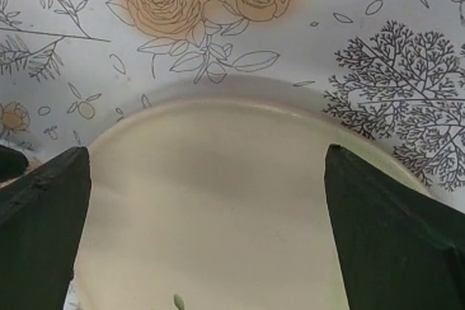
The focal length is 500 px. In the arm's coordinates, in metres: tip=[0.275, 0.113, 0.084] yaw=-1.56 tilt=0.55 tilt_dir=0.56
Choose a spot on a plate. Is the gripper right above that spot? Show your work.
Plate: pixel (208, 281)
Spot straight below the gripper: (261, 74)
Offset right in the picture ~ -0.024 m
Offset up in the picture ~ -0.126 m
Picture right, in the arm's axes = (cos(yaw), sin(yaw)) = (cos(-1.56), sin(-1.56)) = (0.011, -1.000)
Picture up, in the arm's axes = (-sin(yaw), cos(yaw)) = (1.000, 0.011)
Move = offset right * picture right + offset up * picture up = -0.024 * (0.011, -1.000) + (-0.126) * (1.000, 0.011) = (-0.126, 0.023) m
Goal = tip + move = (0.275, 0.113) + (-0.126, 0.023) = (0.149, 0.136) m
Distance to move = sqrt((-0.126)**2 + 0.023**2) = 0.128 m
Lined up (within 0.02 m)? 0.128 >= 0.02, so no
